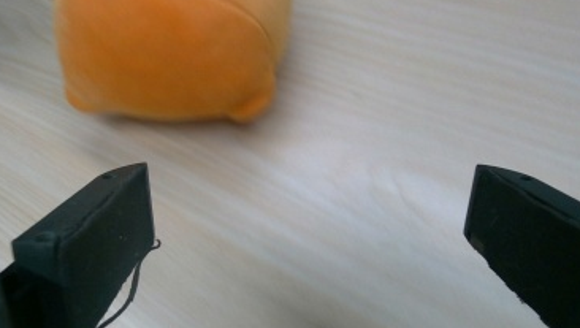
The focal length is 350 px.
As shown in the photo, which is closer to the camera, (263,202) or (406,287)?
(406,287)

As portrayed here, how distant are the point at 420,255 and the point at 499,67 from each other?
13.4cm

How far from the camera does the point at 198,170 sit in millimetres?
184

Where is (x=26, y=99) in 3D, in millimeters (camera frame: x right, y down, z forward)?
(-176, -43, 220)

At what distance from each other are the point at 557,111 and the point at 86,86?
249 millimetres

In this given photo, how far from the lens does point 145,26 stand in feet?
0.455

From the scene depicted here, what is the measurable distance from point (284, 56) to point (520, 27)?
0.157 metres

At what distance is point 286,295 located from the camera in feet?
0.491

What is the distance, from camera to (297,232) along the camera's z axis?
0.164 m

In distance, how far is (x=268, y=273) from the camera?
155 mm

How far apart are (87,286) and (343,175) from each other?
13.4 centimetres

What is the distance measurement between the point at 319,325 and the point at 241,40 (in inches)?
4.96

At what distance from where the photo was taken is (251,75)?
161 mm

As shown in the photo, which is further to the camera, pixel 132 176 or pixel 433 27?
pixel 433 27

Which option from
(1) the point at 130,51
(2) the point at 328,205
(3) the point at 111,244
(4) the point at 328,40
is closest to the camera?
(3) the point at 111,244

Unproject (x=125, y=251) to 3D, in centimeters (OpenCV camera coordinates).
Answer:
(-3.6, 1.9, 7.4)

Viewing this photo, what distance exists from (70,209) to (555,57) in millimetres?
263

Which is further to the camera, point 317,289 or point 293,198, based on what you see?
point 293,198

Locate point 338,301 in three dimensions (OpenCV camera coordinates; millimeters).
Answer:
(20, 58, 148)

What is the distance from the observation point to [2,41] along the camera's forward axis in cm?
25.4

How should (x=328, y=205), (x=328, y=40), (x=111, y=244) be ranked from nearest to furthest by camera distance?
(x=111, y=244)
(x=328, y=205)
(x=328, y=40)

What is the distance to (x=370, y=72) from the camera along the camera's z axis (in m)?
0.215

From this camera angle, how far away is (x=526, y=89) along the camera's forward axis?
20.2 centimetres
